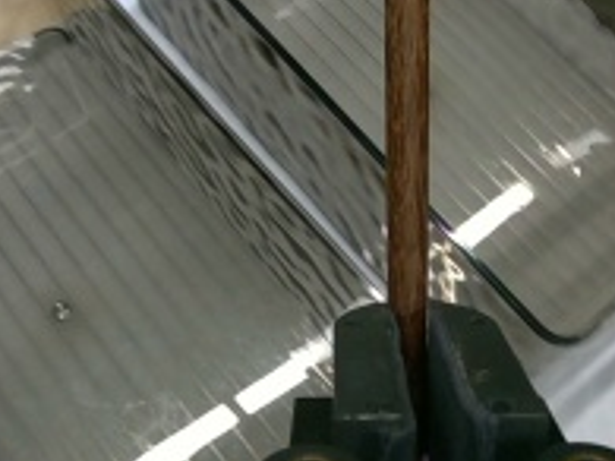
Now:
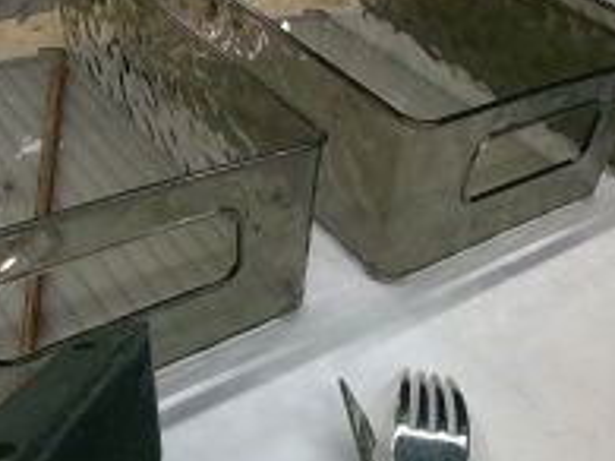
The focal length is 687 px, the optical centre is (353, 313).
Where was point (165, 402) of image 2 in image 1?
out of view
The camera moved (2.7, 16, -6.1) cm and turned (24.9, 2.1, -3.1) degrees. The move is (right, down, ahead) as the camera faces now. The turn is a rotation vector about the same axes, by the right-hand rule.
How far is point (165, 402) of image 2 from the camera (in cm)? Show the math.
In image 1: out of view, so can't triangulate
Depth by eye: about 23.4 cm
